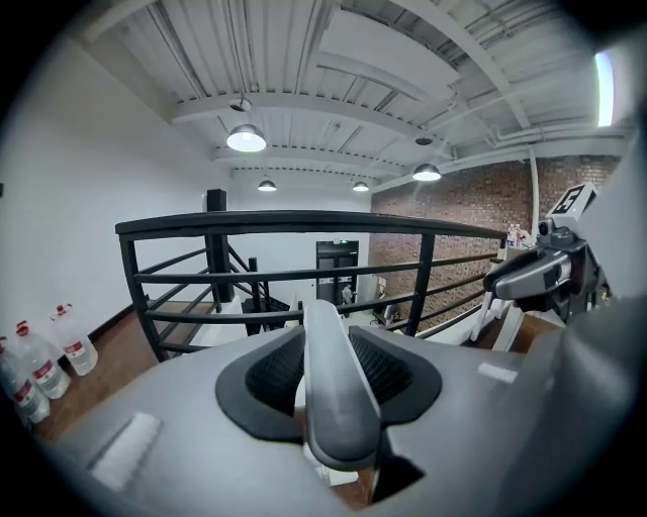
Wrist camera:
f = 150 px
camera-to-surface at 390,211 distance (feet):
17.5
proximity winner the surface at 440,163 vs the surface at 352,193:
surface at 440,163
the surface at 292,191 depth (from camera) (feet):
17.8
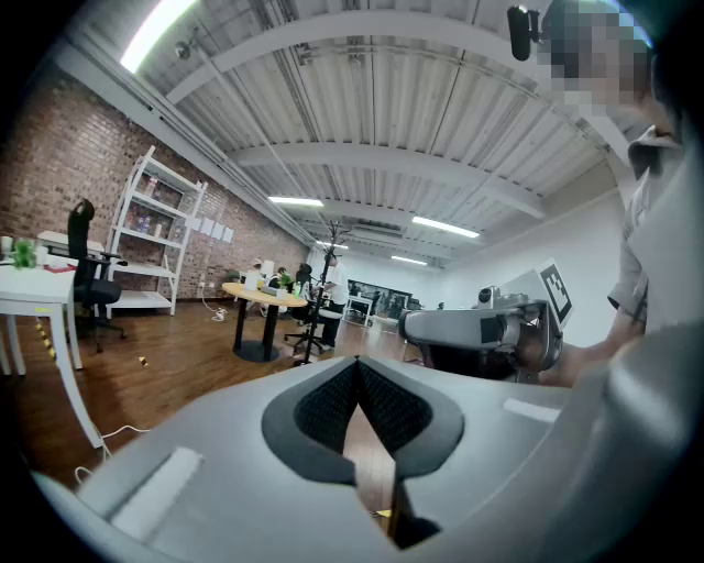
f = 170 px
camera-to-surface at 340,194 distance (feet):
11.7
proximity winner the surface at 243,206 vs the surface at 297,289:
surface at 297,289
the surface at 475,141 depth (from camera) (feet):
4.7
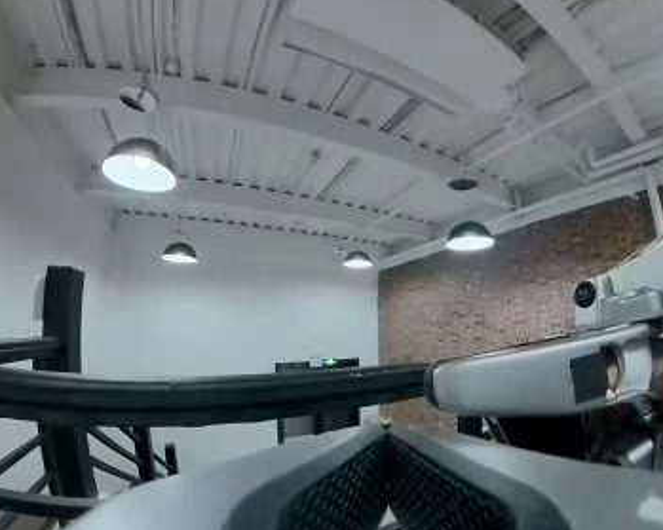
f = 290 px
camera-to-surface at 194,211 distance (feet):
16.9
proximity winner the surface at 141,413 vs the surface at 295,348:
surface at 141,413
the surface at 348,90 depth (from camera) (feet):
7.7
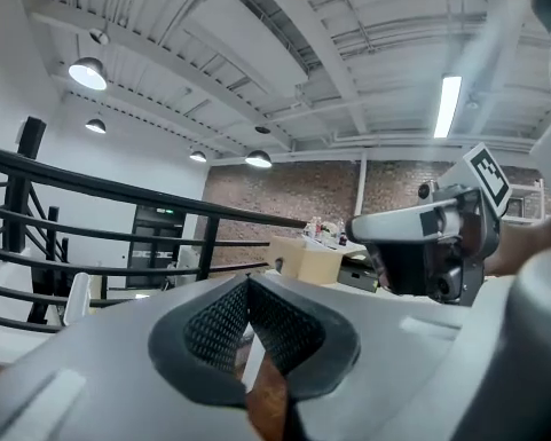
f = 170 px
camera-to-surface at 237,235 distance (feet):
17.2
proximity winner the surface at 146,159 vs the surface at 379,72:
surface at 379,72
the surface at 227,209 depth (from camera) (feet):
3.4
